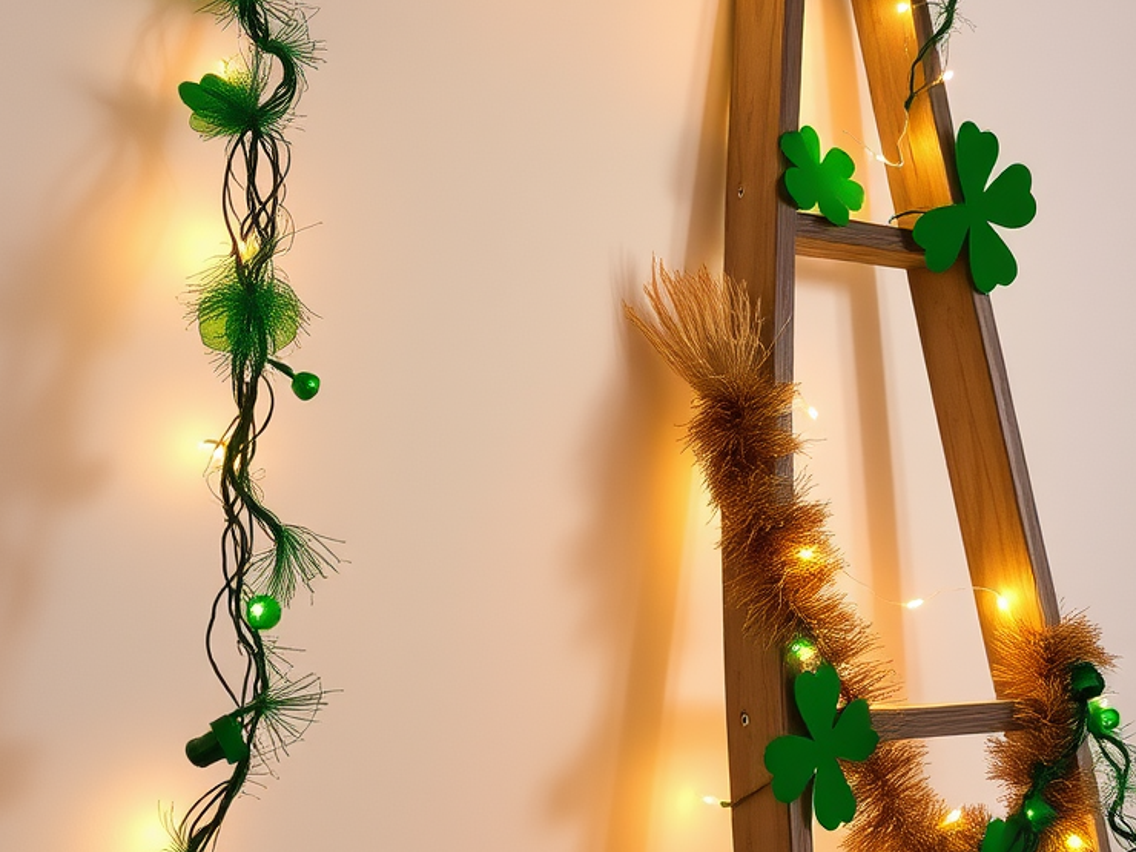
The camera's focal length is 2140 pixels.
- Please work out how wide the green shamrock cutout near (978, 212) is. Reply in plain English.
- Just about 0.07m.
- Please work out how wide the green clover decoration near (823, 746) is. Reply in plain English.
- Looks like 0.07m.
- How much does the green shamrock cutout near (978, 212) measure along its longest side? Reply in plain English.
- I'd guess 0.11m.
- I'm curious how long the green clover decoration near (823, 746) is. Reply in plain English.
- I'd say 0.10m.
